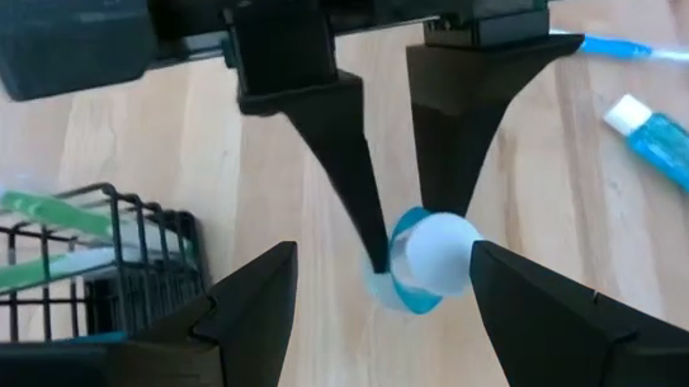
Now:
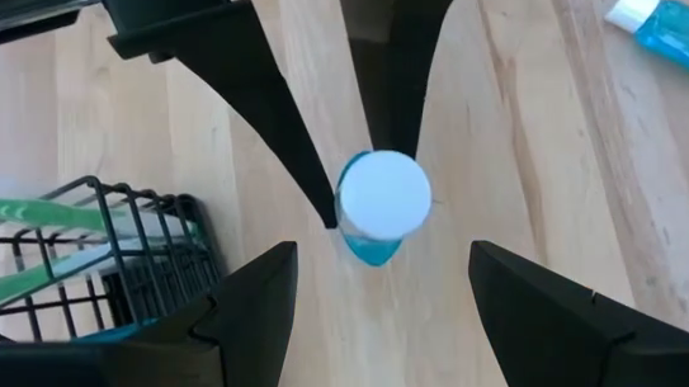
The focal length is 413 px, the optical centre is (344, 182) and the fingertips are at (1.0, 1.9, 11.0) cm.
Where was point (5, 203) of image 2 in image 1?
[20, 197]
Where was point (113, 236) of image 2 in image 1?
[118, 245]
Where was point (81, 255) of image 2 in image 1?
[77, 257]
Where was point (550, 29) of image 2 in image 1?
[551, 117]
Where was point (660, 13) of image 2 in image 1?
[651, 124]
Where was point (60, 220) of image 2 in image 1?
[68, 220]
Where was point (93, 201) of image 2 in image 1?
[100, 206]
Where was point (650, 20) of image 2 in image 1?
[641, 129]
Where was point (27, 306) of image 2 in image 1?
[11, 300]
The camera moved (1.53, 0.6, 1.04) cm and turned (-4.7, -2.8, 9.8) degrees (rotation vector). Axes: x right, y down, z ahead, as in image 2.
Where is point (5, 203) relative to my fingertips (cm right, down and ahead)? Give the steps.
Same point in image 1: (20, 197)
Lens distortion: small
With the camera's turn undone = (20, 197) rotated by (4.7, 2.8, -9.8) degrees = (57, 214)
Parallax in x = 57 - 5 = 52 px
Pixels from centre = 57 - 344 = -287 px
Depth = (focal length × move right - pixels from centre × move ahead) / parallax = (413 × 1.53 - (-287) × 1.04) / 52 = (631.89 - (-298.48)) / 52 = 930.37 / 52 = 17.9 cm
Right of the camera ≈ -14.9 cm
Down from the camera ≈ 0.9 cm
From the fingertips = (right, down, depth) - fingertips = (-14.9, 0.9, 17.9) - (1.0, 1.9, 11.0) = (-15.9, -1.0, 6.9) cm
Between the fingers? no
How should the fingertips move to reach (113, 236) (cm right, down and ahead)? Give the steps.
Same point in image 1: (118, 245)
Lens distortion: small
With the camera's turn undone = (118, 245) rotated by (4.7, 2.8, -9.8) degrees = (157, 244)
Parallax in x = 157 - 113 = 44 px
Pixels from centre = 157 - 344 = -187 px
Depth = (focal length × move right - pixels from centre × move ahead) / parallax = (413 × 1.53 - (-187) × 1.04) / 44 = (631.89 - (-194.48)) / 44 = 826.37 / 44 = 18.8 cm
Right of the camera = (x - centre x) × depth / focal length = (113 - 344) × 18.8 / 413 = -10.5 cm
Down from the camera = (y - centre y) × depth / focal length = (236 - 182) × 18.8 / 413 = 2.5 cm
From the fingertips = (right, down, depth) - fingertips = (-10.5, 2.5, 18.8) - (1.0, 1.9, 11.0) = (-11.5, 0.6, 7.8) cm
Between the fingers? no
